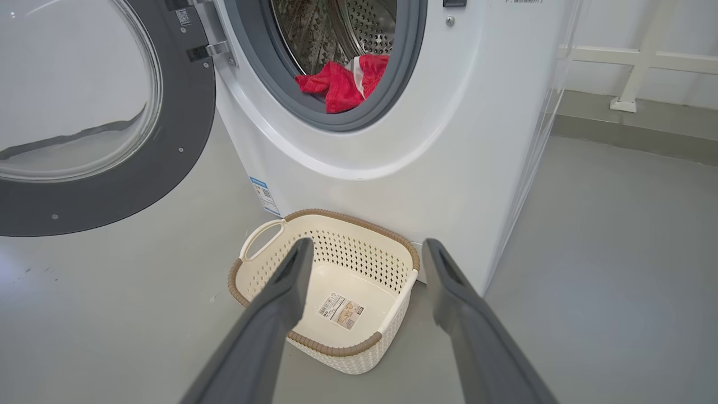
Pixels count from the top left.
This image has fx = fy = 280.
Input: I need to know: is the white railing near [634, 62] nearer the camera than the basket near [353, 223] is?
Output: no
